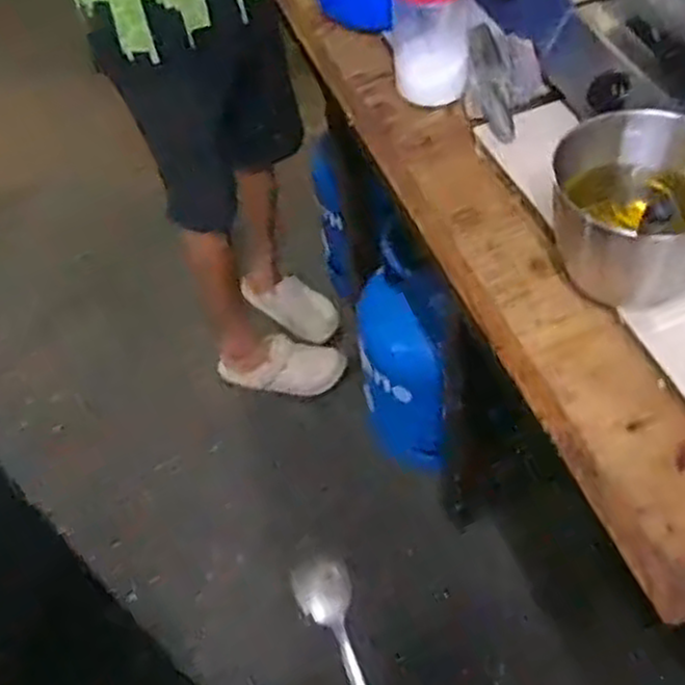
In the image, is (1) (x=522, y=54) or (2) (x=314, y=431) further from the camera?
(2) (x=314, y=431)

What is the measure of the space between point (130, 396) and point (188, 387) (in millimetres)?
184

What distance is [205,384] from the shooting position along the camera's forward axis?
2660 millimetres

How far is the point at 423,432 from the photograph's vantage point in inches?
57.57

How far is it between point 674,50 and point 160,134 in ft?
2.641

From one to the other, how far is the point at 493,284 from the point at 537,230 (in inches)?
4.10

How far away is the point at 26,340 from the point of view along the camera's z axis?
98.56 inches

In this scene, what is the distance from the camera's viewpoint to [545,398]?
796 mm

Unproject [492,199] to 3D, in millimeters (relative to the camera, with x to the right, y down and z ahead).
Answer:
(190, -181, 995)

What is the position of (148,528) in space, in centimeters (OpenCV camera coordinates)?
(-48.7, 47.0, 201.9)

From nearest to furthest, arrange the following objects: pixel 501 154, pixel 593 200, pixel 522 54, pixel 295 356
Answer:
pixel 593 200 < pixel 501 154 < pixel 522 54 < pixel 295 356

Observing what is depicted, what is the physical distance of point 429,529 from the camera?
5.813ft

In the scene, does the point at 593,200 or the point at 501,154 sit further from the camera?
the point at 501,154

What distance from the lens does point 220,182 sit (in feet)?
4.561

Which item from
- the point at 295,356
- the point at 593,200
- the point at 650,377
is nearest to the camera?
the point at 650,377

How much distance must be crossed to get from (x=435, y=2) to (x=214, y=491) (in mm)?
1502

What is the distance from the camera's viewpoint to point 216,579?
191.3 cm

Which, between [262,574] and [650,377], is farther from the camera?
[262,574]

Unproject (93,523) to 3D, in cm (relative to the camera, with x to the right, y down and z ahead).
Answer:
(-60.5, 44.2, 196.6)

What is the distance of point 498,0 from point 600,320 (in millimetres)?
600

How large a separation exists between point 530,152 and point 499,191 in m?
0.067

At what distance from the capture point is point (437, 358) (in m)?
1.398

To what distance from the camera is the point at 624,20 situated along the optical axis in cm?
103.6
